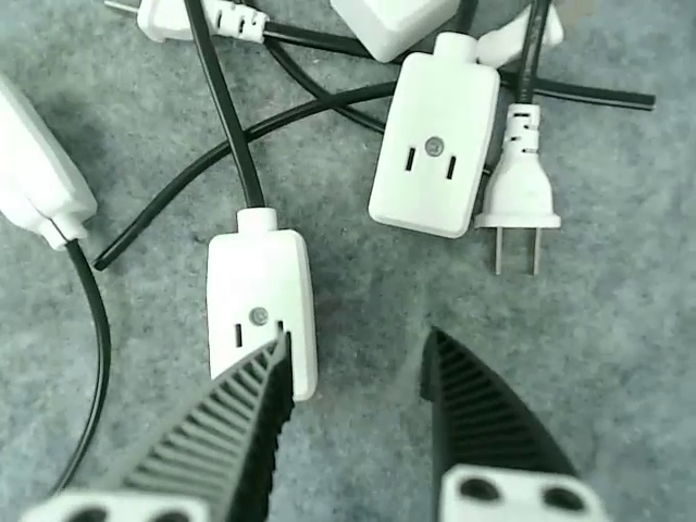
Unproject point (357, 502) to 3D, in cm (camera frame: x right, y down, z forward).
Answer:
(0.4, 7.7, 15.7)

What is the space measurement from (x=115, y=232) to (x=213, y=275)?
0.04m

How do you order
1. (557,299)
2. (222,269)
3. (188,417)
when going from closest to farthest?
(188,417)
(222,269)
(557,299)

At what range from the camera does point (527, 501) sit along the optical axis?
0.237 feet

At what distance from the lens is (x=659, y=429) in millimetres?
160

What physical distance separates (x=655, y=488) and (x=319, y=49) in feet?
0.60

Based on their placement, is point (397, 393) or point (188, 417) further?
point (397, 393)

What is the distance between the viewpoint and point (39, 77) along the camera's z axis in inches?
6.46

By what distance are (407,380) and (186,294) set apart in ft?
0.25

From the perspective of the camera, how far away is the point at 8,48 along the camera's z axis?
0.540 ft

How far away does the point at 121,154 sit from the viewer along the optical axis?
0.16 meters

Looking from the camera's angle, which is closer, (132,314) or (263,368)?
(263,368)

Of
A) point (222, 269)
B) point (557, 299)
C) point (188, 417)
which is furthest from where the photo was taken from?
point (557, 299)

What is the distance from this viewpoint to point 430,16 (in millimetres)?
152

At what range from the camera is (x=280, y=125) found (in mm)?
163

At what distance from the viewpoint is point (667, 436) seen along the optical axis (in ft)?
0.53

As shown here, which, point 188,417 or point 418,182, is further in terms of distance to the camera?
point 418,182

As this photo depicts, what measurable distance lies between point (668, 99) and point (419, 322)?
0.11 metres

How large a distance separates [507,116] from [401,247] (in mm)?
53

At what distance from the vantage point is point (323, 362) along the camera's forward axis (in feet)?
0.52

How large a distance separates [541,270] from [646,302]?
0.04 metres

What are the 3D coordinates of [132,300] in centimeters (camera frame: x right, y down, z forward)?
(-6.9, 1.3, 16.0)

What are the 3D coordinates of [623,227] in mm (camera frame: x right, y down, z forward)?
(92, -11, 164)
